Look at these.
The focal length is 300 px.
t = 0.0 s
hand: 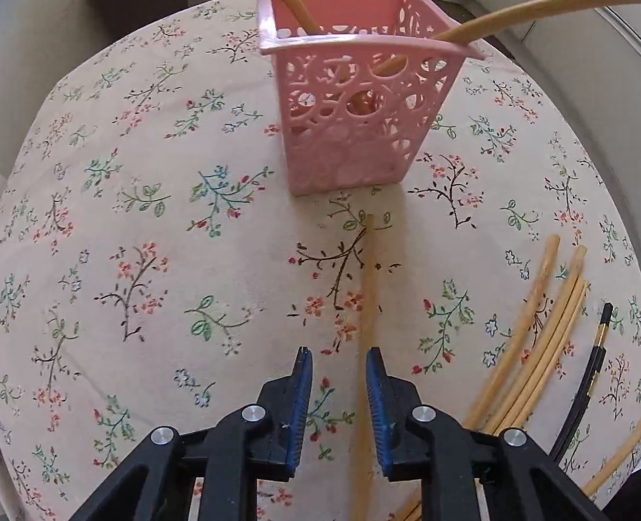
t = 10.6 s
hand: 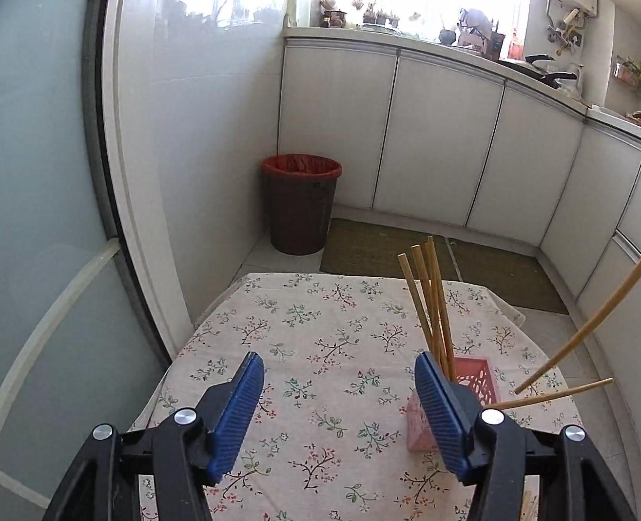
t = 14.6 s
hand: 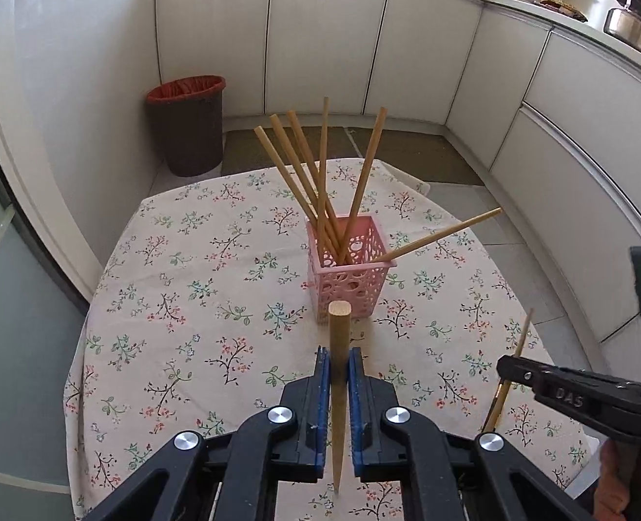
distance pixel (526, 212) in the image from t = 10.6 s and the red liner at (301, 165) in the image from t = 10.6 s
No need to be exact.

I get 0.95 m.

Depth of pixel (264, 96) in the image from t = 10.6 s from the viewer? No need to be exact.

It's roughly 0.86 m from the lens.

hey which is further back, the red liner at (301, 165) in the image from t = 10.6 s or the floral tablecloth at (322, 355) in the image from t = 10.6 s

The red liner, it's more distant.

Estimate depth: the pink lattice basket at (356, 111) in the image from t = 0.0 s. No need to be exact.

The pink lattice basket at (356, 111) in the image from t = 0.0 s sits about 0.11 m away.

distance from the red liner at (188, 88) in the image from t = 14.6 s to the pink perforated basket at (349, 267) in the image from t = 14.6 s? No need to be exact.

About 0.99 m.

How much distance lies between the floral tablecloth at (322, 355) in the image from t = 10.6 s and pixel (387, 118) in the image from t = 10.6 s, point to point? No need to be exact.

I'd say 0.90 m.

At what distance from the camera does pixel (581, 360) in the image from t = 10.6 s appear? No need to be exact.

0.69 m from the camera.

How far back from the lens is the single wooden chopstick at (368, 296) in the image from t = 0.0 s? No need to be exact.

Depth: 0.15 m.

